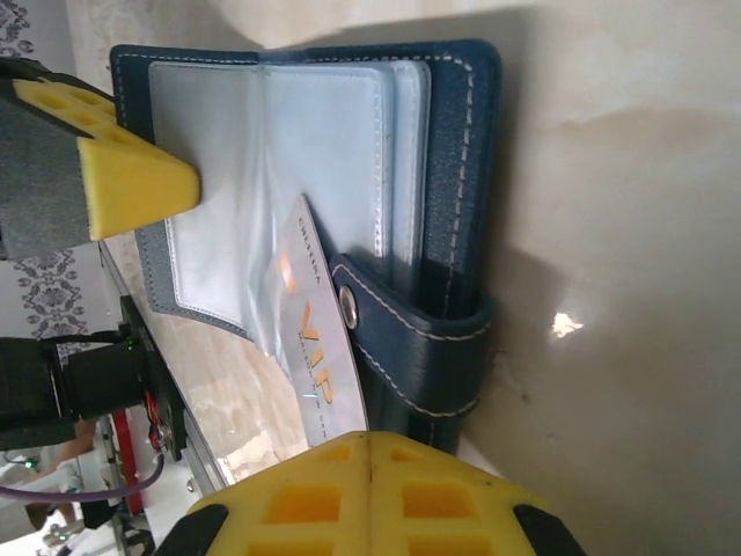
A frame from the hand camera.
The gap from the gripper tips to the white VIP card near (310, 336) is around 39 millimeters.
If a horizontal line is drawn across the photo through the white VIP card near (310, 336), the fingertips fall below it.
